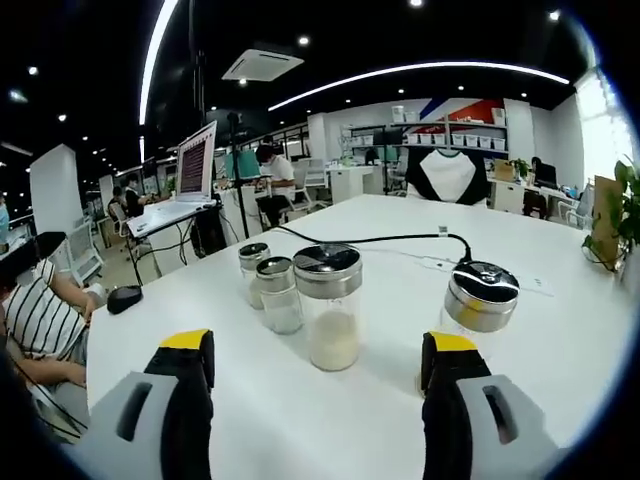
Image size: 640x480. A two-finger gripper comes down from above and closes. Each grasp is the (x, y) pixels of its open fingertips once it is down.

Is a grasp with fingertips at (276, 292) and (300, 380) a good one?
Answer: No

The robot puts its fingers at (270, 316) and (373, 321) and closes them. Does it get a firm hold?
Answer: No

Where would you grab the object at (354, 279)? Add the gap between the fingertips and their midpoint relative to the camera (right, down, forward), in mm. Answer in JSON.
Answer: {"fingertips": [[283, 291], [373, 283]], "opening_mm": 76, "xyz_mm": [8, 40, 170]}

